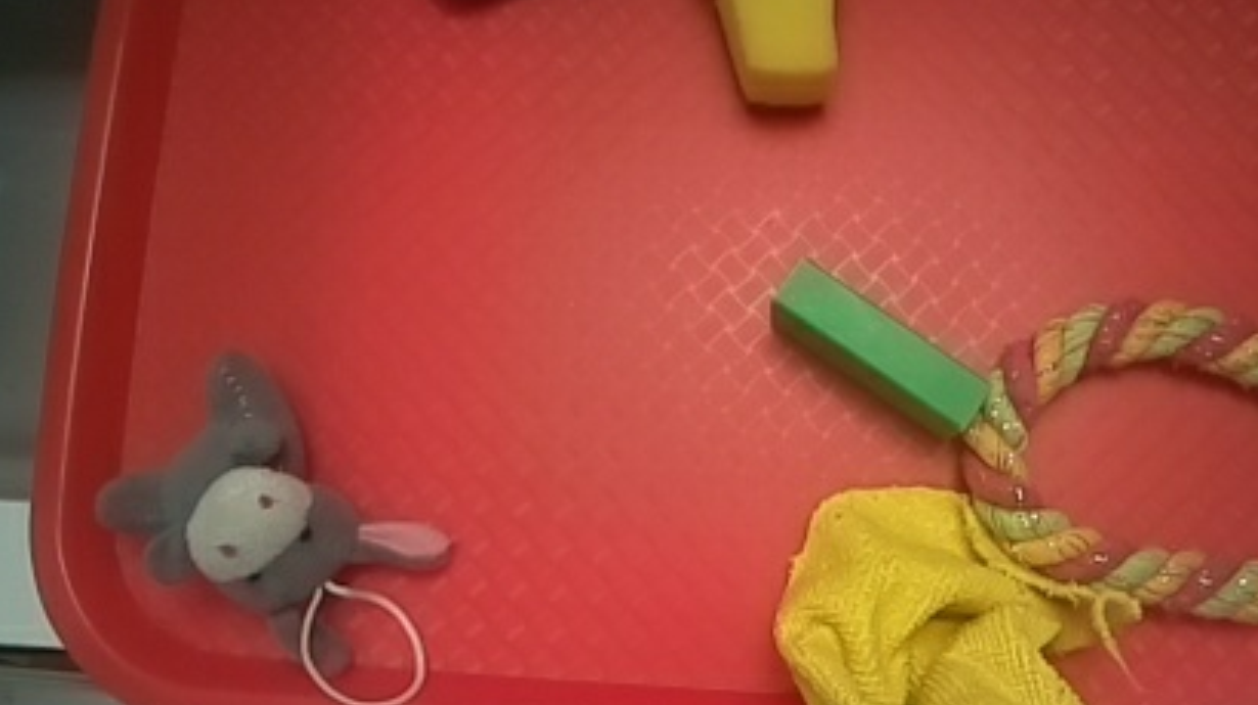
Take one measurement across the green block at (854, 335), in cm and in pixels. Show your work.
Actual span ≈ 6.3 cm
Opposite edges: (779, 285), (978, 418)
Span in the image = sqrt((978 - 779)^2 + (418 - 285)^2) = 239 px
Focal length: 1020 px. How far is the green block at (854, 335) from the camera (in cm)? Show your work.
Depth = focal length * actual span / span in the image = 1020 * 6.3 / 239 = 26.9 cm
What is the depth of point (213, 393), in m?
0.290
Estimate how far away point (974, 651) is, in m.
0.243
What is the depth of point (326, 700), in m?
0.290
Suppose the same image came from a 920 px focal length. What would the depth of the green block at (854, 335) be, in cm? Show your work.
Depth = focal length * actual span / span in the image = 920 * 6.3 / 239 = 24.3 cm
